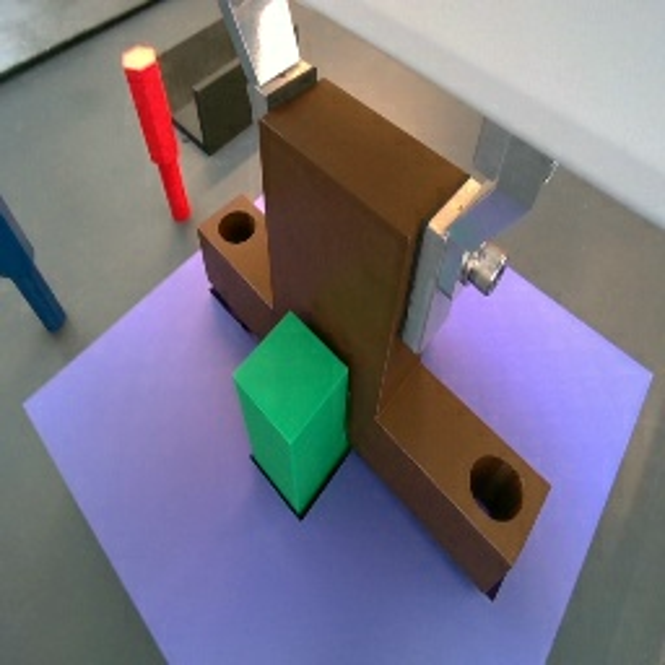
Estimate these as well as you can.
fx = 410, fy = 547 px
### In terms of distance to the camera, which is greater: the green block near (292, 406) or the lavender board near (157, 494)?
lavender board

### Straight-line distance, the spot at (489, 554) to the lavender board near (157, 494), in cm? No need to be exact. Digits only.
14

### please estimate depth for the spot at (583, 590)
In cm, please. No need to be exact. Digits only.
22

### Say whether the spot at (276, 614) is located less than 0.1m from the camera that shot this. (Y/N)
N

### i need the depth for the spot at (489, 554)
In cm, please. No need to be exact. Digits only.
15

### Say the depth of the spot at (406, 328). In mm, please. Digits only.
140

